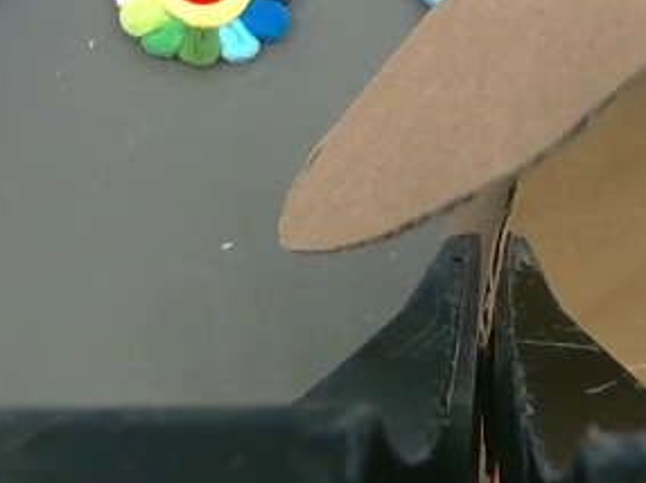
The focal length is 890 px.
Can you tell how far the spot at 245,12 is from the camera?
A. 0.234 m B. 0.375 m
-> B.
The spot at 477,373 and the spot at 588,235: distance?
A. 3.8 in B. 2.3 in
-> A.
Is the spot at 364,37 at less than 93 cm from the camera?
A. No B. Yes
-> B.
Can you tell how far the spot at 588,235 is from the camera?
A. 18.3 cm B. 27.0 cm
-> A.
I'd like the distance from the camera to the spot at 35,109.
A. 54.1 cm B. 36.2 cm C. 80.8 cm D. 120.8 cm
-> B.
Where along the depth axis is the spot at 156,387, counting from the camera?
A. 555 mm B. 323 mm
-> B.
